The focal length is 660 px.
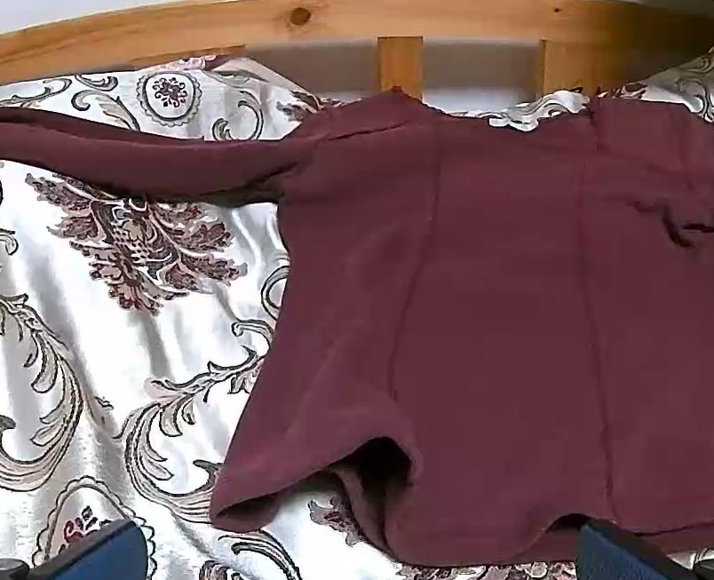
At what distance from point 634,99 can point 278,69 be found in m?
0.376

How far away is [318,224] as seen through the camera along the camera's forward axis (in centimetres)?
50.9

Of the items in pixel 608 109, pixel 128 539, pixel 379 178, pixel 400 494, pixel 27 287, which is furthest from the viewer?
pixel 608 109

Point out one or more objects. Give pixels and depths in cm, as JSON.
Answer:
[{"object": "wooden bed rail", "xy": [319, 15], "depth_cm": 65.0}]

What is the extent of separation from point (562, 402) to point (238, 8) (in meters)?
0.509

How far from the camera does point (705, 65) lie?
63.4 cm

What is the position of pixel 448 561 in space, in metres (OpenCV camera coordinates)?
(0.039, 0.116, 0.267)

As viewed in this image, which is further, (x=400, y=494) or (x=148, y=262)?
(x=148, y=262)

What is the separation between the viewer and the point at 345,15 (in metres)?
0.654

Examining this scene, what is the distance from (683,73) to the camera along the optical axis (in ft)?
2.117

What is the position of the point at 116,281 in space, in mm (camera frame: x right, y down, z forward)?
(-154, -8, 408)

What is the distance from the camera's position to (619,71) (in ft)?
2.355

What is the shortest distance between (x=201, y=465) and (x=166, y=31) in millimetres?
485

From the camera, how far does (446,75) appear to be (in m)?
0.714

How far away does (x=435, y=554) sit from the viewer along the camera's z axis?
0.880 feet

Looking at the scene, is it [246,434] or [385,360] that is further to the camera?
[385,360]

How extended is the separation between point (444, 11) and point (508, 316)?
15.72 inches

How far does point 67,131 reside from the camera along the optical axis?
0.472 meters
